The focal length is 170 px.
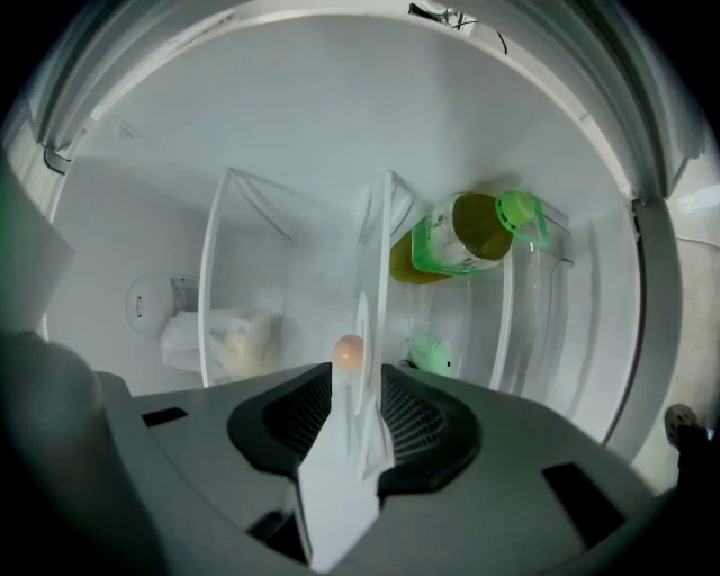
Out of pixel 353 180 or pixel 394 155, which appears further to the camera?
pixel 353 180

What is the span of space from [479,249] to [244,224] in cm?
44.1

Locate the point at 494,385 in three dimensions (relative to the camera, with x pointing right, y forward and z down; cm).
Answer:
(18.7, 18.0, 13.8)

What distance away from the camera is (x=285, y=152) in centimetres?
14.5

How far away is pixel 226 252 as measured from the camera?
39.6cm

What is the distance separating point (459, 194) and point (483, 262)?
8.7cm

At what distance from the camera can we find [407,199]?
0.222 m

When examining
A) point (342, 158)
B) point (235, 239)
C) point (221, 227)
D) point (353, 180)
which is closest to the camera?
point (342, 158)

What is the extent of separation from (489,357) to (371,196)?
1.557 feet

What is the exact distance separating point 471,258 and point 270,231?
1.380ft

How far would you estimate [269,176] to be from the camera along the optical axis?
181mm

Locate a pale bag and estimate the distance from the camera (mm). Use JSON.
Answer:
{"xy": [226, 343], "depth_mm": 258}

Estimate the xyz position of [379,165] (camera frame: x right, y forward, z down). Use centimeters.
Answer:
(2.2, 16.6, -13.4)

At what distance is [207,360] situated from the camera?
0.495ft

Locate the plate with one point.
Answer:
(362,327)

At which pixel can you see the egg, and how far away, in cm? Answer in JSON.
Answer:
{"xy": [350, 352], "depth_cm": 18.6}

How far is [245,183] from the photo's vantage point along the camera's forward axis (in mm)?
189

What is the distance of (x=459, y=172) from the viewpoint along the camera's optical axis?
15.5 cm

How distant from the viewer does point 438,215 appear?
0.186 meters

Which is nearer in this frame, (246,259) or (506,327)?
(506,327)
